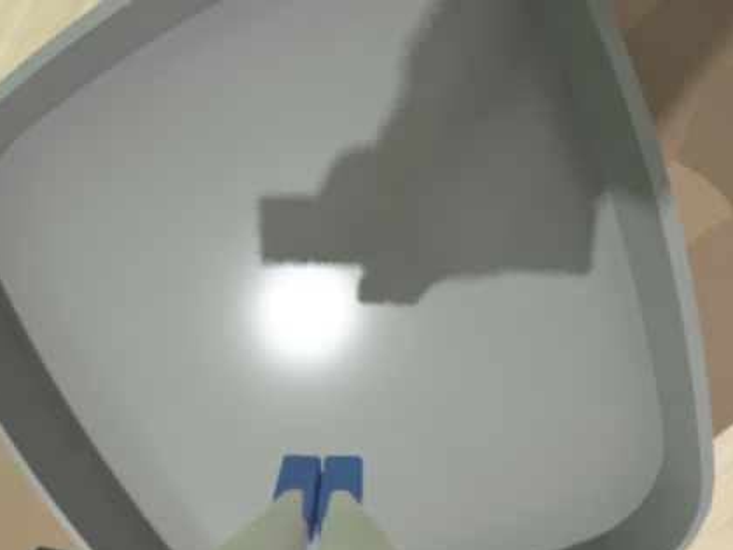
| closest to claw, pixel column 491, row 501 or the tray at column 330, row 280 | The tray at column 330, row 280. |
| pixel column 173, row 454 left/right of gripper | Left. |
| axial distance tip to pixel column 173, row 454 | 0.079 m. |
